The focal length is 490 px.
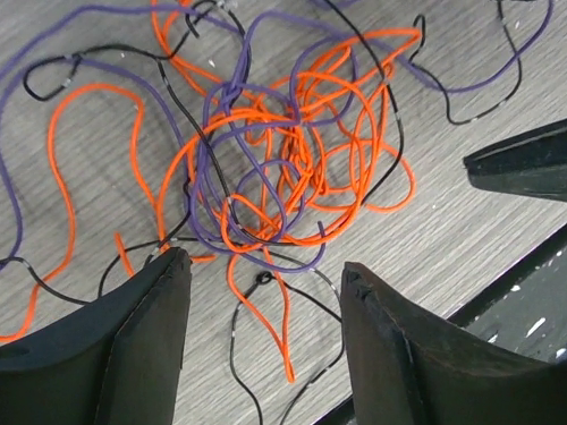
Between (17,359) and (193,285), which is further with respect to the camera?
(193,285)

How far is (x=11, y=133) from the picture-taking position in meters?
0.184

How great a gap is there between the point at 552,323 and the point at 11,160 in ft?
0.929

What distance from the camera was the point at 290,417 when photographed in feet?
0.810

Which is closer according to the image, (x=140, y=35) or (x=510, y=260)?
(x=140, y=35)

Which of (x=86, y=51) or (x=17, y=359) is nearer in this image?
(x=17, y=359)

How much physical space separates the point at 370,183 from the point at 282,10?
85 millimetres

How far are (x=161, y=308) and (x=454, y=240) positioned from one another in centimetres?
18.0

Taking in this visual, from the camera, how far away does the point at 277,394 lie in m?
0.242

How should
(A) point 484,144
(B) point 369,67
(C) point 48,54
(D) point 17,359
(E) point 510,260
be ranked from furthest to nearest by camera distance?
(E) point 510,260, (A) point 484,144, (B) point 369,67, (C) point 48,54, (D) point 17,359

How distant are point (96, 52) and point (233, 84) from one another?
0.054 m

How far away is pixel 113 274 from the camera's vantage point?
20.7 centimetres

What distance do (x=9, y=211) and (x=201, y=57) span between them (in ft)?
0.320

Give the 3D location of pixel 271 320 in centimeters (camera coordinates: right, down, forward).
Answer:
(-0.6, 5.1, 23.1)

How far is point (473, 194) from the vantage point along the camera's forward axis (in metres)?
0.244

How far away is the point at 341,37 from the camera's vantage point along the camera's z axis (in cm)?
20.9

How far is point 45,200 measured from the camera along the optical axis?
0.632 feet

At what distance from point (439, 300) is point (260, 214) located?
0.109 meters

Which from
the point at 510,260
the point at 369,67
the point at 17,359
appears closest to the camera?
the point at 17,359

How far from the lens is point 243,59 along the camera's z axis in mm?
200

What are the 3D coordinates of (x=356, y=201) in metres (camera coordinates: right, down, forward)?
(0.033, -0.005, 0.222)

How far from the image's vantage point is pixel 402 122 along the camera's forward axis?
8.87 inches

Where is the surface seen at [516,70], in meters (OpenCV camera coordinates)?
(0.111, -0.068, 0.234)
